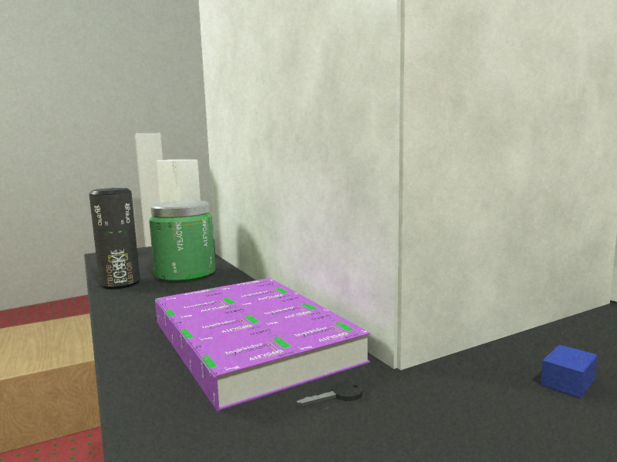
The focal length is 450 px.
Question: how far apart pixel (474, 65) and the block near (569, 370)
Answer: 24.3 cm

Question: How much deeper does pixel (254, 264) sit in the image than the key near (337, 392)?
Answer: 30.6 cm

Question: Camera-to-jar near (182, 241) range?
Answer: 62.5 cm

